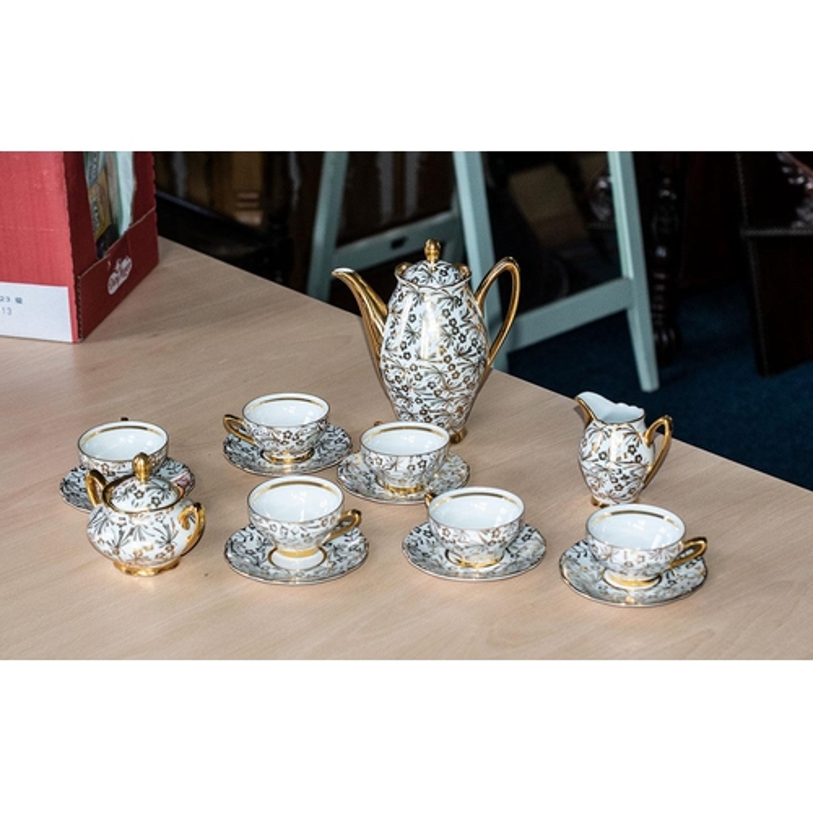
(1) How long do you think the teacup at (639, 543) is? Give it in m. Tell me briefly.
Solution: 0.10 m or so.
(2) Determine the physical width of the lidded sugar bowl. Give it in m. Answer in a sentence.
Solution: I'd estimate 0.11 m.
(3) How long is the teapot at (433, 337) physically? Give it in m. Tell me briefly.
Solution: Maybe 0.19 m.
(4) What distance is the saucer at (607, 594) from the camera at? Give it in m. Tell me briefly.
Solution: Around 1.71 m.
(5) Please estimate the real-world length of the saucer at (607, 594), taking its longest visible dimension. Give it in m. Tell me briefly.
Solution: Somewhere around 0.12 m.
